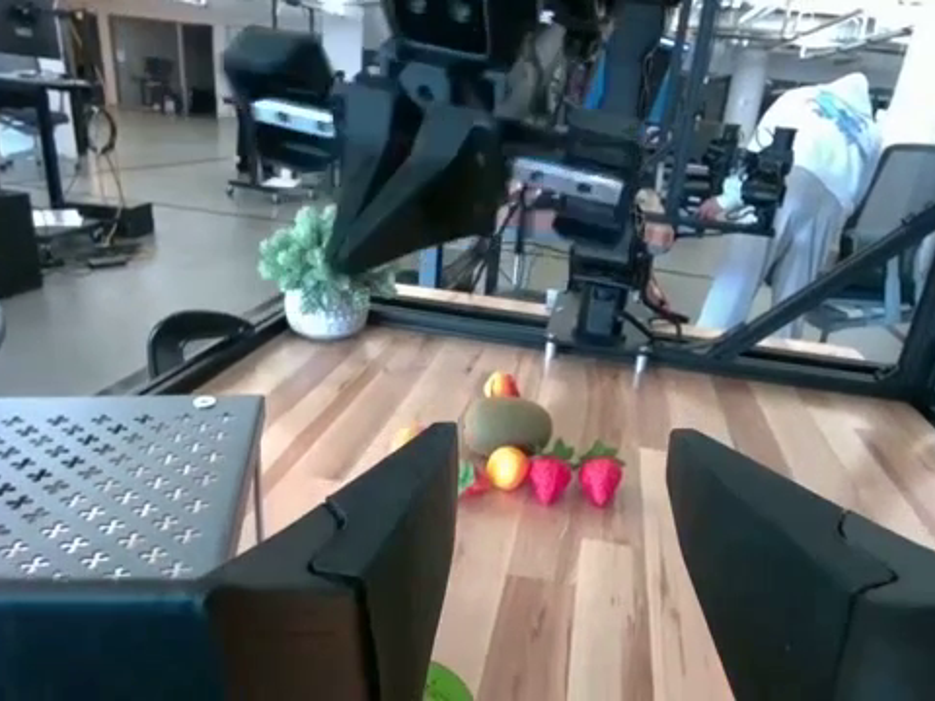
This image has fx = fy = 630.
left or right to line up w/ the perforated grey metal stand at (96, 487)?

I'm going with left.

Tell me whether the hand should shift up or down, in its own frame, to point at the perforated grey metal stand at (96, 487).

Move the gripper down.

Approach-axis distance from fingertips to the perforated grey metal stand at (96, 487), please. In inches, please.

About 3.8 in along the axis.

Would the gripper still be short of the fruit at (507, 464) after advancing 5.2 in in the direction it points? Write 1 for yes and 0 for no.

1

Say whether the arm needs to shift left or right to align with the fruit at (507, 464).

My answer: left.

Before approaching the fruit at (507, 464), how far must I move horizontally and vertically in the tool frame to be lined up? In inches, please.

It's 0.5 in to the left and 7.3 in down in the gripper's frame.

